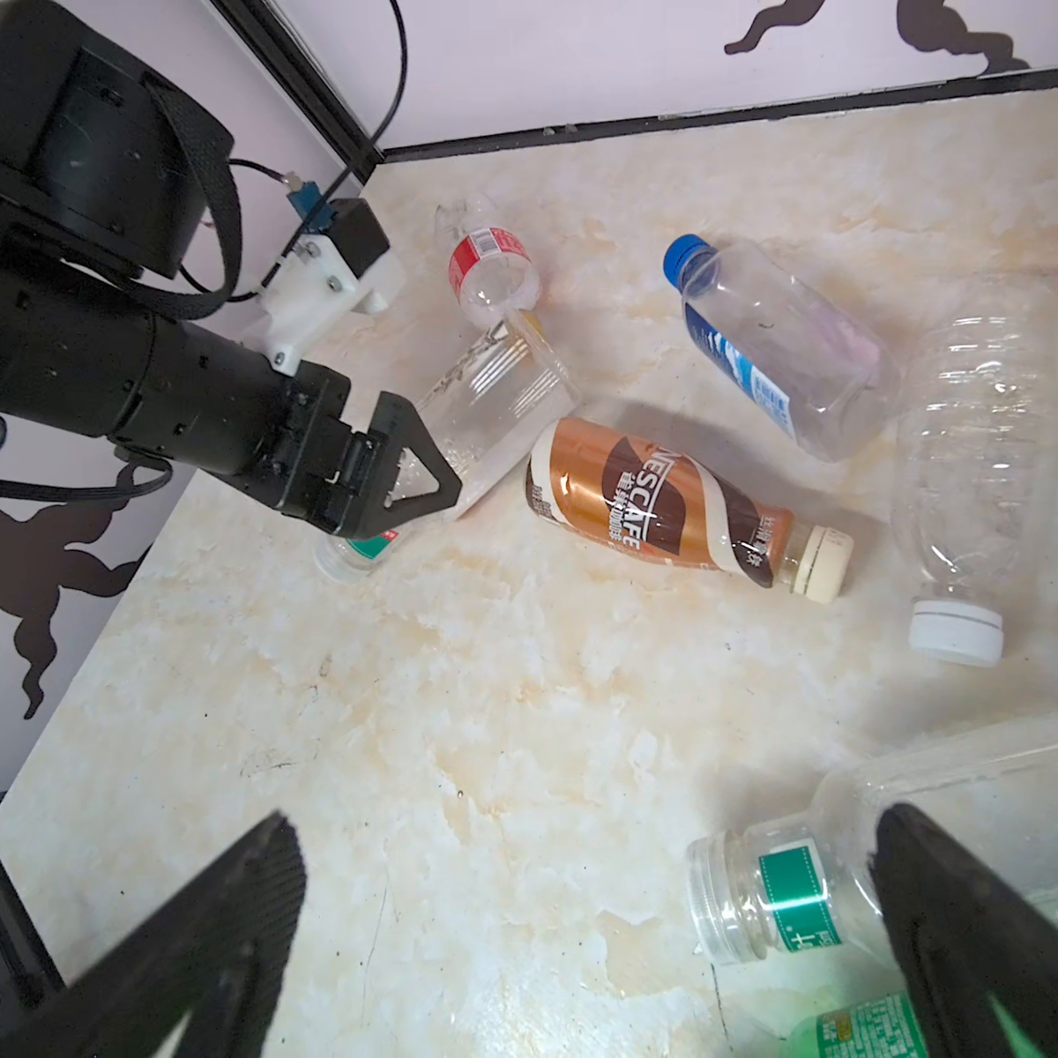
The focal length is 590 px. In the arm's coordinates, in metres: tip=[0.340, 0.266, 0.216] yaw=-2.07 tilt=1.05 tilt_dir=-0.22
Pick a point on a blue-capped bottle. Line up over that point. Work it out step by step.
Blue-capped bottle: at (807, 361)
Spot straight below the gripper: (771, 866)
Offset right in the image ≈ 0.048 m
Offset up in the image ≈ 0.197 m
Image right, in the arm's axes = (cos(yaw), sin(yaw)) = (cos(-2.07), sin(-2.07)) = (-0.479, -0.878)
Image up, in the arm's axes = (-sin(yaw), cos(yaw)) = (0.878, -0.479)
Move = offset right × image right + offset up × image up = 0.048 × (-0.479, -0.878) + 0.197 × (0.878, -0.479) = (0.150, -0.137) m
Target = tip + move = (0.340, 0.266) + (0.150, -0.137) = (0.490, 0.129) m
Distance to move = √(0.150² + (-0.137)²) = 0.203 m
Lined up before the move (within 0.02 m)? 0.203 ≥ 0.02, so no
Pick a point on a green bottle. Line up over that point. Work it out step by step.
Green bottle: at (871, 1019)
Spot straight below the gripper: (771, 866)
Offset right in the image ≈ 0.025 m
Offset up in the image ≈ -0.040 m
Image right, in the arm's axes = (cos(yaw), sin(yaw)) = (cos(-2.07), sin(-2.07)) = (-0.479, -0.878)
Image up, in the arm's axes = (-sin(yaw), cos(yaw)) = (0.878, -0.479)
Move = offset right × image right + offset up × image up = 0.025 × (-0.479, -0.878) + (-0.040) × (0.878, -0.479) = (-0.047, -0.003) m
Target = tip + move = (0.340, 0.266) + (-0.047, -0.003) = (0.293, 0.263) m
Distance to move = √((-0.047)² + (-0.003)²) = 0.047 m
Lined up before the move (within 0.02 m)? 0.047 ≥ 0.02, so no
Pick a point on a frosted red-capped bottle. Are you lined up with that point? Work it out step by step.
Frosted red-capped bottle: at (489, 266)
Spot straight below the gripper: (771, 866)
Offset right in the image ≈ -0.140 m
Offset up in the image ≈ 0.340 m
Image right, in the arm's axes = (cos(yaw), sin(yaw)) = (cos(-2.07), sin(-2.07)) = (-0.479, -0.878)
Image up, in the arm's axes = (-sin(yaw), cos(yaw)) = (0.878, -0.479)
Move = offset right × image right + offset up × image up = -0.140 × (-0.479, -0.878) + 0.340 × (0.878, -0.479) = (0.366, -0.040) m
Target = tip + move = (0.340, 0.266) + (0.366, -0.040) = (0.706, 0.226) m
Distance to move = √(0.366² + (-0.040)²) = 0.368 m
Lined up (within 0.02 m)? 0.368 ≥ 0.02, so no
